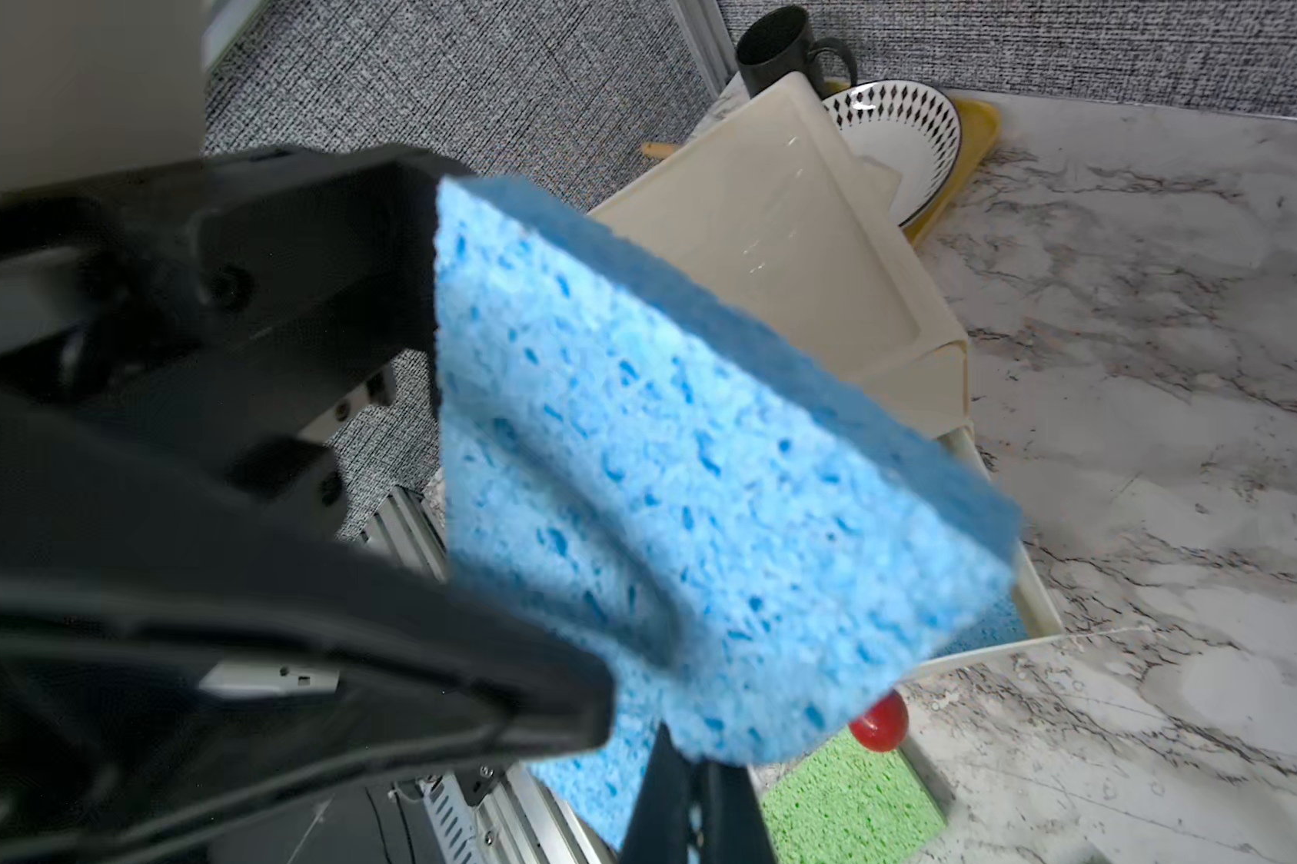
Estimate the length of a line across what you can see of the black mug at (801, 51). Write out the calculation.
Actual span ≈ 10.3 cm
Edges: (740, 73), (836, 40)
Span in the image = √((836 − 740)² + (73 − 40)²) = 102 px
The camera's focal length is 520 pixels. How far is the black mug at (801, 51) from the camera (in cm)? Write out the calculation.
Distance from the camera = focal length × actual span / span in the image = 520 × 10.3 / 102 = 52.5 cm
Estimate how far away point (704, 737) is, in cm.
7.9
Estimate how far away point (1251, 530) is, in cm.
30.6
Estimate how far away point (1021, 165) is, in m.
0.471
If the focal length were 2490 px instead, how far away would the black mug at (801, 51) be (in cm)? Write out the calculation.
Distance from the camera = focal length × actual span / span in the image = 2490 × 10.3 / 102 = 251.4 cm
